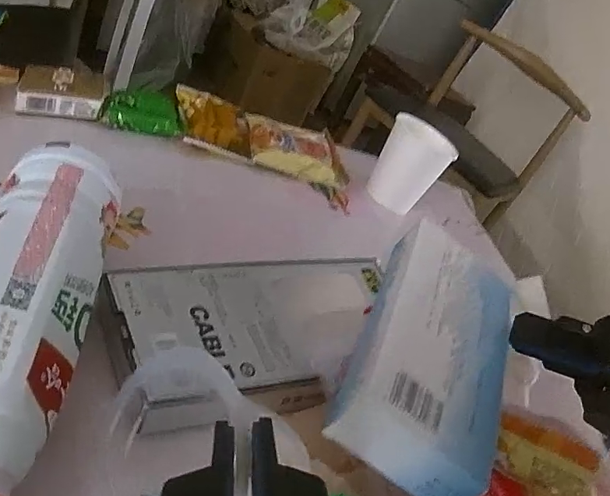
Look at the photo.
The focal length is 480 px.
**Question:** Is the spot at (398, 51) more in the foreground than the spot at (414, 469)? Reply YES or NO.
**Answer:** NO

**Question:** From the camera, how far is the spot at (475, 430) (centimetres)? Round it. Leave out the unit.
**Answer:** 18

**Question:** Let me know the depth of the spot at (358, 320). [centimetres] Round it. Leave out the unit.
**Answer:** 27

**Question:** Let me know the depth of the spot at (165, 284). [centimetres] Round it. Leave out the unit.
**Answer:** 23

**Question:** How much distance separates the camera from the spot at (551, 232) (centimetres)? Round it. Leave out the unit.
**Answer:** 138

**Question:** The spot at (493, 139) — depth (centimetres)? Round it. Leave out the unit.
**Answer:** 162

